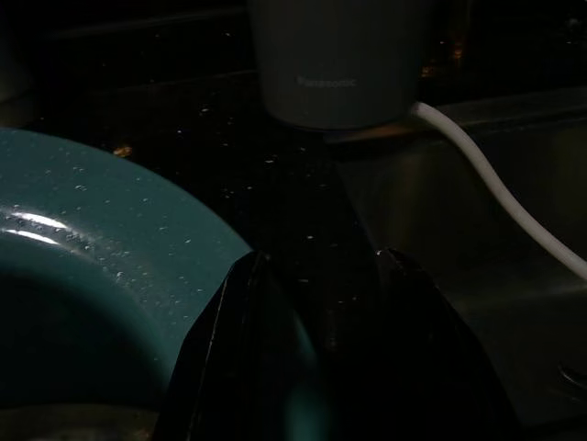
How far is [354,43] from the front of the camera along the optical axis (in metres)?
0.206

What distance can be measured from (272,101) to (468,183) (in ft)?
0.592

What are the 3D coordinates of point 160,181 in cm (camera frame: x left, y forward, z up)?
(4.8, 13.0, 1.2)

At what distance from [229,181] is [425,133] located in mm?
162

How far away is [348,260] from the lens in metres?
0.137

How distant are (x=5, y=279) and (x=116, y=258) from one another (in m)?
0.040

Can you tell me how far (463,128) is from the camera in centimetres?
28.9

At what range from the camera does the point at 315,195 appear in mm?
186

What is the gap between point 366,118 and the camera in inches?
9.28

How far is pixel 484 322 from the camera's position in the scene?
1.234 ft

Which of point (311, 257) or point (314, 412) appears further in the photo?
point (311, 257)

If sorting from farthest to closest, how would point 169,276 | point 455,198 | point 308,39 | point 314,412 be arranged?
point 455,198 → point 308,39 → point 169,276 → point 314,412

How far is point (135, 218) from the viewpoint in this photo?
0.126m

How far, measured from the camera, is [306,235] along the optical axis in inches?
6.25

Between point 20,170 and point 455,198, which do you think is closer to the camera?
point 20,170

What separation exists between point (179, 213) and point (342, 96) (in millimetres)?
138

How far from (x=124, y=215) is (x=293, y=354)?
0.241 feet

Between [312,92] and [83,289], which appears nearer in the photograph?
[83,289]

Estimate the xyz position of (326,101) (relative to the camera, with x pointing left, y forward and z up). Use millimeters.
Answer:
(-17, 226, 70)

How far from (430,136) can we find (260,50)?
14.1 cm

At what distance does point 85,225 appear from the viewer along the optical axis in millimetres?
126

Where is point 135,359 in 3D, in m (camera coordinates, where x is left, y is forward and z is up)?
(0.047, 0.107, -0.041)

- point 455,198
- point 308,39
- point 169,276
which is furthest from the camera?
point 455,198
